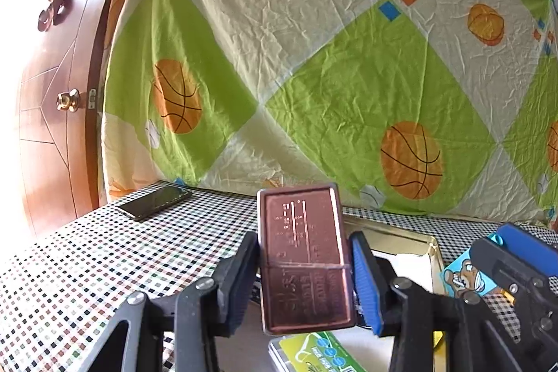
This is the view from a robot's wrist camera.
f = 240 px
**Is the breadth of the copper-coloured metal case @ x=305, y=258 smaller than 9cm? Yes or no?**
yes

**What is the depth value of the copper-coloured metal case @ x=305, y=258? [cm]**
10.4cm

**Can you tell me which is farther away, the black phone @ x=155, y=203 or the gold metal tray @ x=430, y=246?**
the black phone

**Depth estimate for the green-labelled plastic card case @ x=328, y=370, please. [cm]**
12.2cm

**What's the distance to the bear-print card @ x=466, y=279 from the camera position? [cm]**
11.0cm

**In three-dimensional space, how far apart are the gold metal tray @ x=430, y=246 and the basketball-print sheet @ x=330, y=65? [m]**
0.353m

